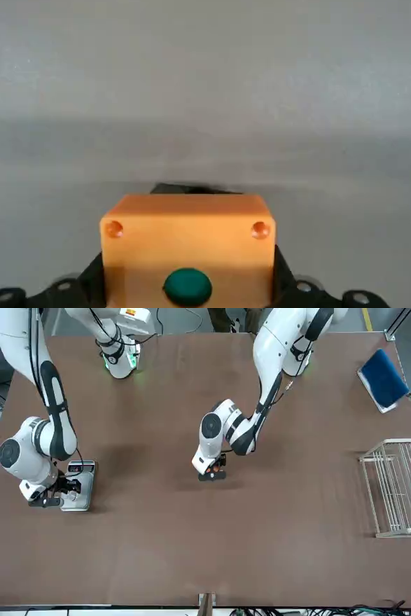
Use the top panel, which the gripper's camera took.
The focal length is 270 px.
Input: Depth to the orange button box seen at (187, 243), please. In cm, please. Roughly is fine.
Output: I'd say 12 cm.
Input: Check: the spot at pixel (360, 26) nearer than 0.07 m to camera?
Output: Nope
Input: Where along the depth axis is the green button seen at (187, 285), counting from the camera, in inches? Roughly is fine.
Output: Roughly 5 in from the viewpoint.
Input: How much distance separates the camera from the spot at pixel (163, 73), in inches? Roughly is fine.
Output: 7 in.
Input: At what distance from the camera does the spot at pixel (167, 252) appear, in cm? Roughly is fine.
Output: It's roughly 12 cm from the lens.
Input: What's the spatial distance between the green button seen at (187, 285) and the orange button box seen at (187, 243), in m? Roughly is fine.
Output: Straight line: 0.02 m.
